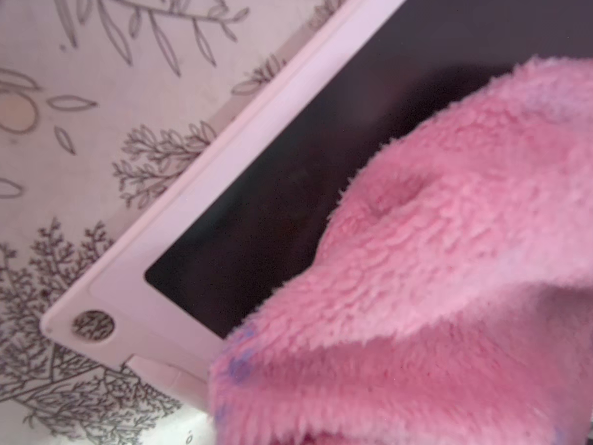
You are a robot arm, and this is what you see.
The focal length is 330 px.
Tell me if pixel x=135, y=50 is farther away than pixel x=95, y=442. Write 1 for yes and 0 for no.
0
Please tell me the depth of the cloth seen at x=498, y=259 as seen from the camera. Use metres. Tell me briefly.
0.064 meters or so.
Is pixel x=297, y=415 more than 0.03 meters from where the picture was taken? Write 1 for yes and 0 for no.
1
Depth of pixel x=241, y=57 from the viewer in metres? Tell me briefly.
0.070 meters from the camera.
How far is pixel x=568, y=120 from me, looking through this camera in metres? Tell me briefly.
Around 0.066 meters.
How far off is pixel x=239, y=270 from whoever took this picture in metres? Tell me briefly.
It's about 0.084 meters away.
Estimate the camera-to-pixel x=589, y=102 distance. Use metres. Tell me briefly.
Depth: 0.066 meters.
